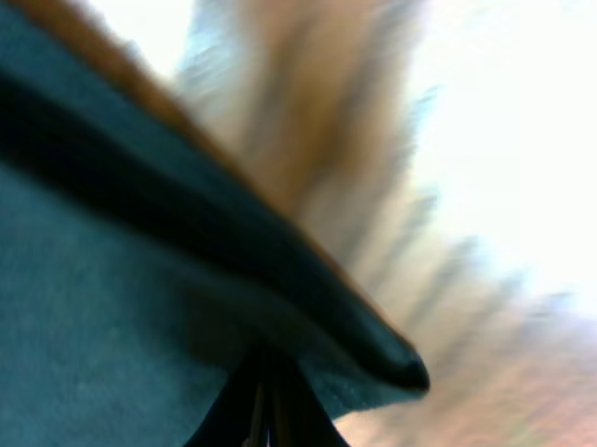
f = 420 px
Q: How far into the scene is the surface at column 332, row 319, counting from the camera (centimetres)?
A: 8.5cm
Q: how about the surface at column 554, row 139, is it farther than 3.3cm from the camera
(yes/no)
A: yes
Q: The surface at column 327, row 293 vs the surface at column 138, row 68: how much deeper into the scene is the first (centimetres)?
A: 2.1cm
